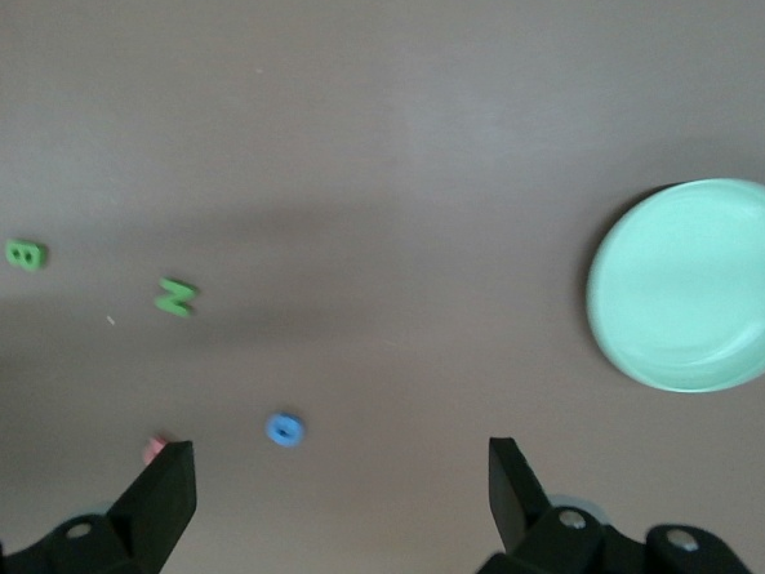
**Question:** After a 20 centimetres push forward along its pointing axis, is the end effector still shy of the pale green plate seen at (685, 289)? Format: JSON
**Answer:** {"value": true}

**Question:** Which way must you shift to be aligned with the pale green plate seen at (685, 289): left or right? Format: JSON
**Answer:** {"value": "right"}

